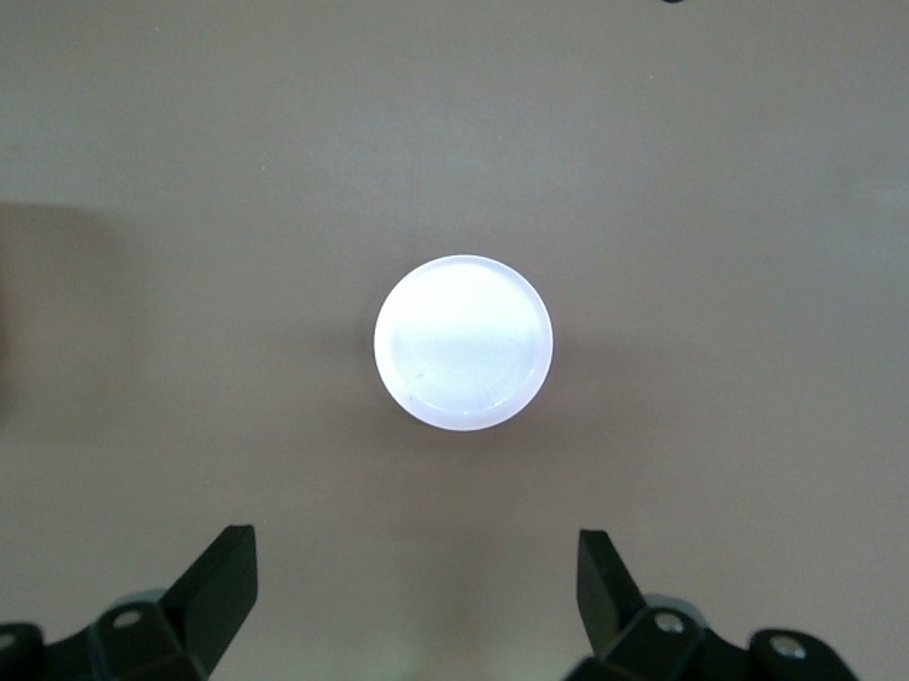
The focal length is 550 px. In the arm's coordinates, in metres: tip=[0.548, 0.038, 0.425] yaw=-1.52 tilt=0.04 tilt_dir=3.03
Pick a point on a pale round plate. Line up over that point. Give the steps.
Pale round plate: pixel (462, 325)
Going straight down, the gripper lands at: (446, 337)
Error right in the image ≈ 0.017 m
Error up in the image ≈ 0.013 m
Image right, in the arm's axes = (cos(yaw), sin(yaw)) = (cos(-1.52), sin(-1.52)) = (0.051, -0.999)
Image up, in the arm's axes = (-sin(yaw), cos(yaw)) = (0.999, 0.051)
Move = error right × image right + error up × image up = 0.017 × (0.051, -0.999) + 0.013 × (0.999, 0.051) = (0.014, -0.016) m
New position = tip + move = (0.548, 0.038) + (0.014, -0.016) = (0.562, 0.022) m
Distance to move = √(0.014² + (-0.016)²) = 0.021 m
Lined up before the move (within 0.02 m)? 0.021 ≥ 0.02, so no
